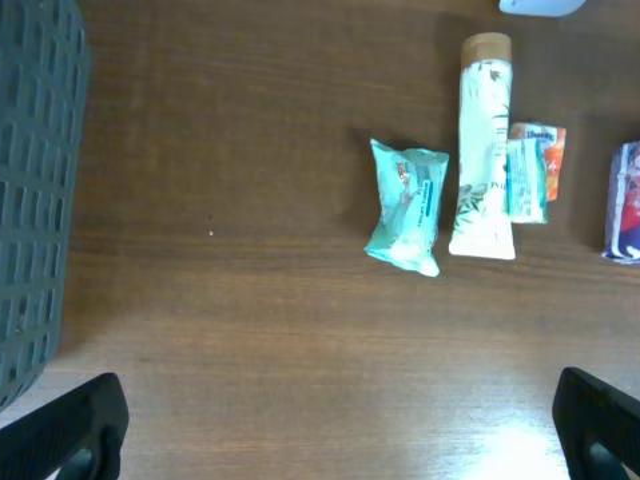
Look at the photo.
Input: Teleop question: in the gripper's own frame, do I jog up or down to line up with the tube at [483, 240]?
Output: down
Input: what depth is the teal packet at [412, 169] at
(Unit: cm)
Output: 39.0 centimetres
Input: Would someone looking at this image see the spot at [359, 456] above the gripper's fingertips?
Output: no
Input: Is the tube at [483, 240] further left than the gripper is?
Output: no
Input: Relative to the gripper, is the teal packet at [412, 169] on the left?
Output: no
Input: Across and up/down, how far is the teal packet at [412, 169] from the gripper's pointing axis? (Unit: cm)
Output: right: 6.1 centimetres, then down: 4.2 centimetres
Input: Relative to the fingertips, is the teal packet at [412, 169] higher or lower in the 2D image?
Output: higher
